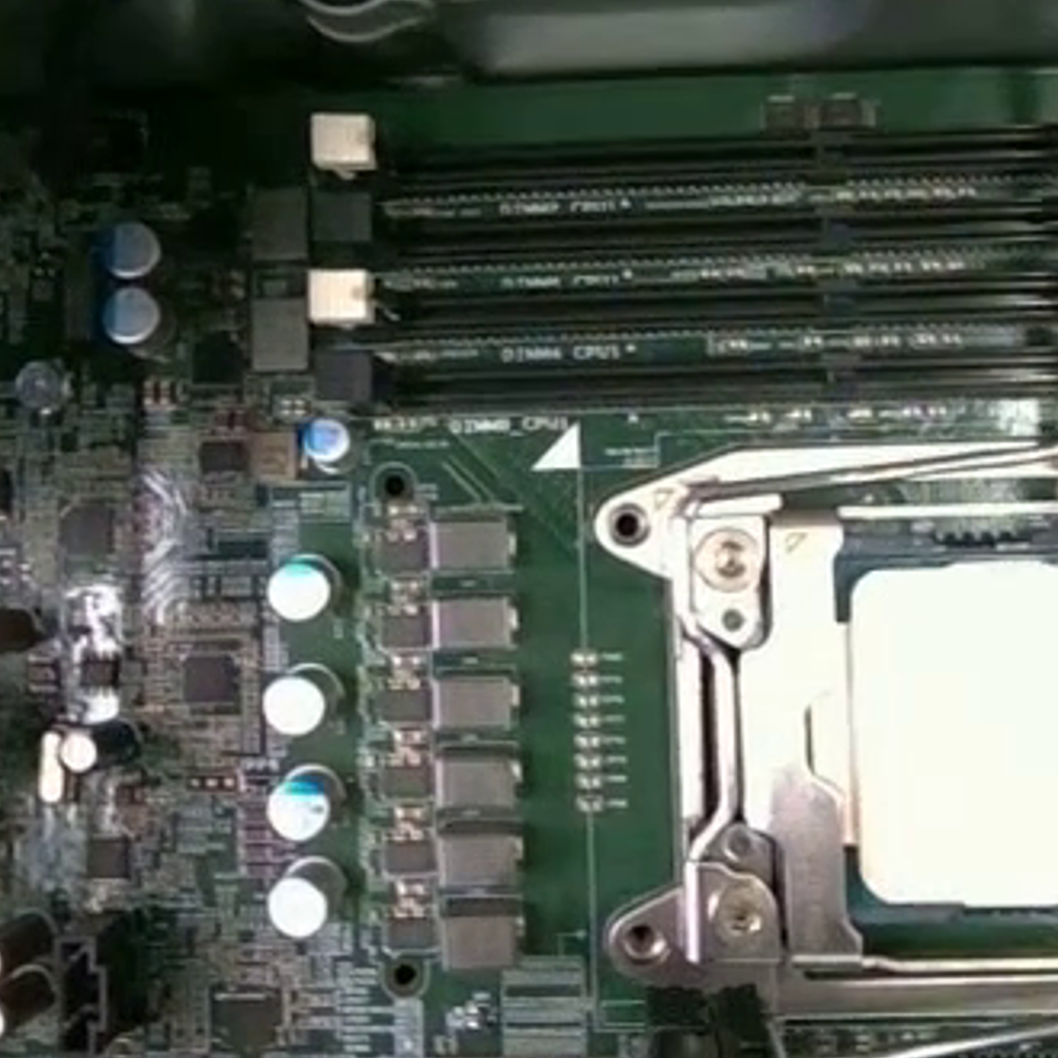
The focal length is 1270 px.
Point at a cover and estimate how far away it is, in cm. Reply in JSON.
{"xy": [745, 706], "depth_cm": 16.6}
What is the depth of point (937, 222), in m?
0.174
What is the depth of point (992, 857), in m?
0.161
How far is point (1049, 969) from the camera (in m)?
0.164
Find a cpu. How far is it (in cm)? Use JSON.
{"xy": [1011, 726], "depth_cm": 16.2}
